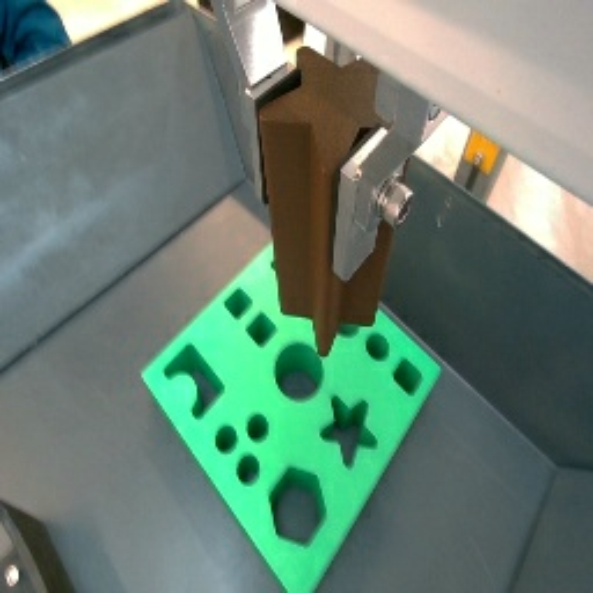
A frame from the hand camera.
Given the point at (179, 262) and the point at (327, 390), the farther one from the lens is the point at (179, 262).
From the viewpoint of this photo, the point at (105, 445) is 0.396 meters away.
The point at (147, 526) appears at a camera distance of 0.362 meters.
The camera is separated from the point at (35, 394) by 0.419 meters.
